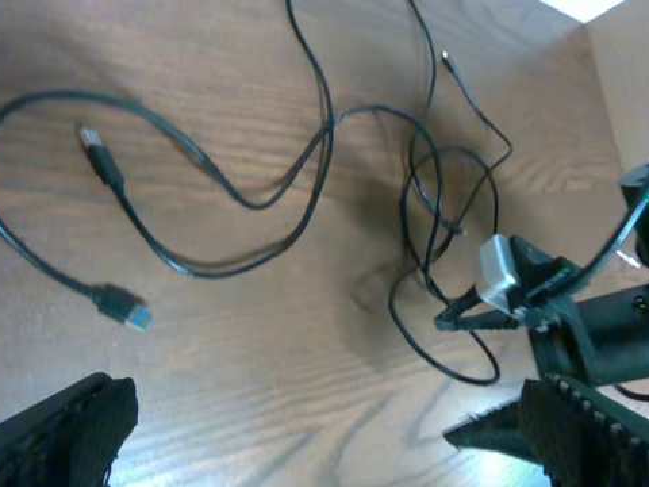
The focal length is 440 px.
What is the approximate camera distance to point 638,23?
81.4 cm

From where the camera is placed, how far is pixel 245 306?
32.9 cm

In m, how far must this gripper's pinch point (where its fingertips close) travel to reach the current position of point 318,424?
0.275

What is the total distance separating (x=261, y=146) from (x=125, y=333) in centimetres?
17.8

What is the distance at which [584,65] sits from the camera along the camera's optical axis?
84.1 cm

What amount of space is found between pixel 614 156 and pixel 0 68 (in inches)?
37.81

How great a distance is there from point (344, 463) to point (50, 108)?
1.088 feet

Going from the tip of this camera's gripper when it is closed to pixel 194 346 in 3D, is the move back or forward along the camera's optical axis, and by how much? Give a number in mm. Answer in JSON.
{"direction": "forward", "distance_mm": 206}

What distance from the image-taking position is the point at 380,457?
1.238ft

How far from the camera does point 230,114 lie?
35.3 cm

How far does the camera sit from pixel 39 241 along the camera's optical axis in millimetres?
260

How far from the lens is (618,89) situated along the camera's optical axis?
0.851 meters

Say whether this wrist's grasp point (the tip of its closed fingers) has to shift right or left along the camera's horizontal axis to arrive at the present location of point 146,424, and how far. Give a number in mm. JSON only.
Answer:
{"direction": "left", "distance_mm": 112}

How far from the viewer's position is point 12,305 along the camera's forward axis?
0.809 feet

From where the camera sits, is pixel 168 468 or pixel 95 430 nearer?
pixel 95 430

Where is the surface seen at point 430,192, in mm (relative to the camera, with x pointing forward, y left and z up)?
(484, -117, 56)

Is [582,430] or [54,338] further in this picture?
[54,338]

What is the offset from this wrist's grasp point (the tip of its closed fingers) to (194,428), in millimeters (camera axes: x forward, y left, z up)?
(196, 87, -89)

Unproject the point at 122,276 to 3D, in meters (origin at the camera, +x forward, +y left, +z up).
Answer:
(0.283, 0.129, -0.021)

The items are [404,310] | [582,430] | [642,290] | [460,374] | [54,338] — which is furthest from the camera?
[460,374]

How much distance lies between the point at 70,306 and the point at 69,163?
0.090m

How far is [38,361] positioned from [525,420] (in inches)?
10.19

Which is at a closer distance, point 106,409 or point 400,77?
point 106,409

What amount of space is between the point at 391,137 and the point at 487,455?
350 millimetres

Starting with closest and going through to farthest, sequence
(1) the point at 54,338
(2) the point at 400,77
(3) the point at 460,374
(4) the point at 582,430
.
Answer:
(4) the point at 582,430 → (1) the point at 54,338 → (3) the point at 460,374 → (2) the point at 400,77

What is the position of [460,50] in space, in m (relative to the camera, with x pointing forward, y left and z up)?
(0.579, -0.181, 0.256)

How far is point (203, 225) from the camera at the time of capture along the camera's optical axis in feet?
1.057
